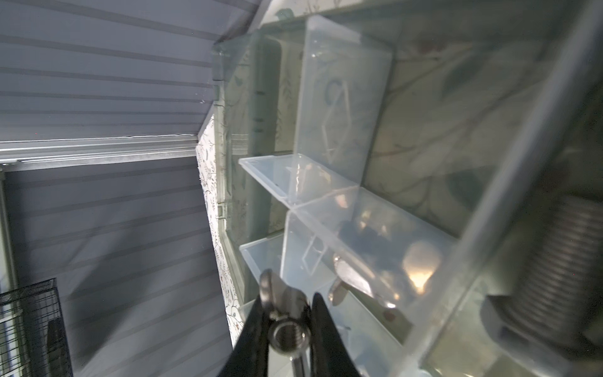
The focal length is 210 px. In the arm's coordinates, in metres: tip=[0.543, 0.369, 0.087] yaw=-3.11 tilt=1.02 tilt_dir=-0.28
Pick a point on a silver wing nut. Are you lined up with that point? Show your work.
Silver wing nut: at (286, 338)
Going straight down, the gripper lands at: (379, 258)
Error right in the picture ~ 0.015 m (measured parallel to the ground, though from here the point appears left of the landing spot)
Error up in the picture ~ 0.002 m
Picture right, in the arm's axes = (cos(yaw), sin(yaw)) = (cos(-3.11), sin(-3.11)) = (-1.000, -0.032)
Picture up, in the arm's axes = (-sin(yaw), cos(yaw)) = (0.032, -1.000)
Move = error right * picture right + error up * picture up = 0.015 * (-1.000, -0.032) + 0.002 * (0.032, -1.000) = (-0.015, -0.002) m
New position = tip + move = (0.543, 0.369) + (-0.015, -0.002) = (0.528, 0.367) m
Distance to move = sqrt((-0.015)**2 + (-0.002)**2) = 0.015 m
Lined up (within 0.02 m)? 0.015 < 0.02, so yes
